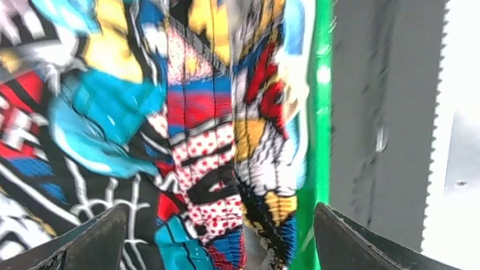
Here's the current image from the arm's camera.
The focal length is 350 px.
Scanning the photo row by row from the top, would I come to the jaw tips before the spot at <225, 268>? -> Yes
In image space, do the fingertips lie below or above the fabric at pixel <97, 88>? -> Below
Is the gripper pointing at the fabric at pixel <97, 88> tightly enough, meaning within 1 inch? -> No
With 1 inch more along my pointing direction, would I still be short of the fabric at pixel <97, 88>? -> Yes
